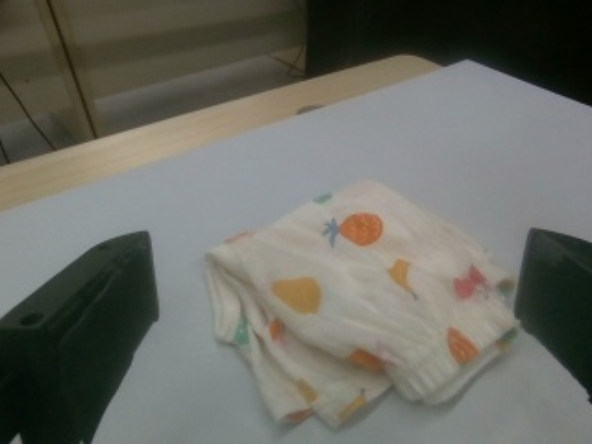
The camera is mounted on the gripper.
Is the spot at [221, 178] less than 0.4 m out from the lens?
yes
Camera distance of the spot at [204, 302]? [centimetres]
around 23.9 cm
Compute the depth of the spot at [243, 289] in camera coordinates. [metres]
around 0.232 m
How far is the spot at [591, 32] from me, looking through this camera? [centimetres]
around 66.4 cm
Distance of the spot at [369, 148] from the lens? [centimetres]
around 37.1 cm
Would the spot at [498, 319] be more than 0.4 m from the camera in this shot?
no
